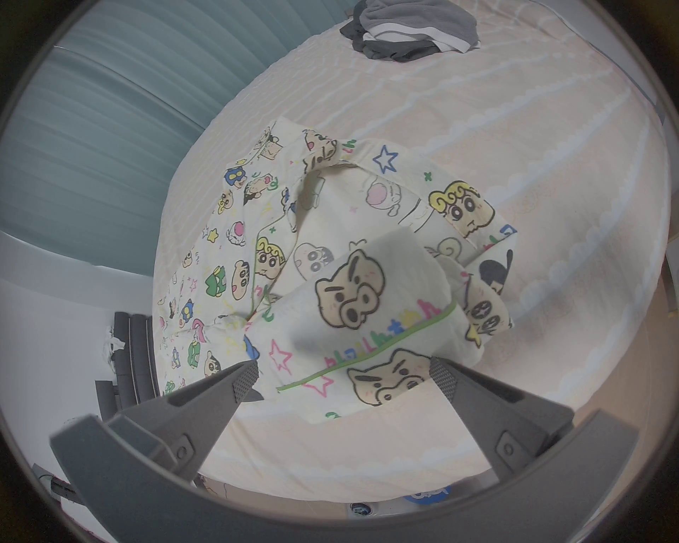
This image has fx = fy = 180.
How far from the camera would you say the spot at pixel <319, 300> is, in inches? Leave out the unit. 4.6
How far away does the spot at pixel <218, 166> sit from the point where this was shot, in inches? Leave out the unit. 15.3
In this image, which is closer: the spot at pixel <352, 217> or the spot at pixel <462, 294>? spot at pixel <462, 294>
How far off is the spot at pixel <190, 375> from whoever took this picture, in inches? Leave out the unit. 8.3
3.5 in — is the spot at pixel <480, 179> closer than that to the camera? no
Range to the spot at pixel <412, 374>, in inches? Leave out the unit. 3.6
